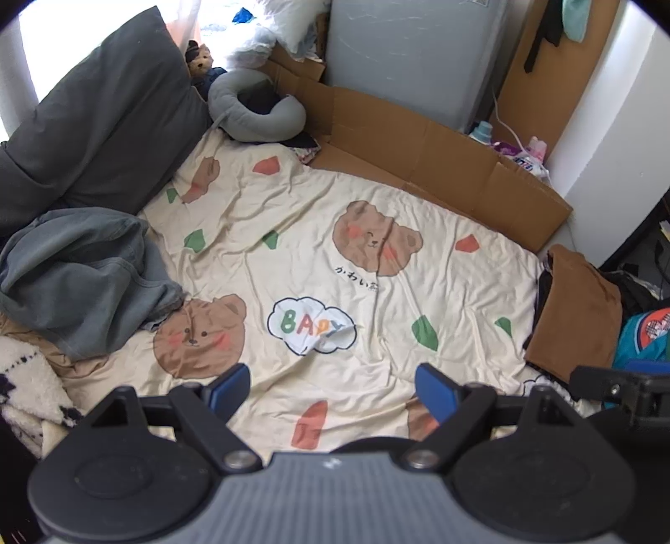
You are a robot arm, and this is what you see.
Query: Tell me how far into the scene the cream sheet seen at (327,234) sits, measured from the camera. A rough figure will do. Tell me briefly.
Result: The cream sheet seen at (327,234) sits about 706 mm away.
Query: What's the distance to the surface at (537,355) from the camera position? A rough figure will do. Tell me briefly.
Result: The depth is 541 mm.
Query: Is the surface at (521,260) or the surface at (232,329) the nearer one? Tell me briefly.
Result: It's the surface at (232,329).
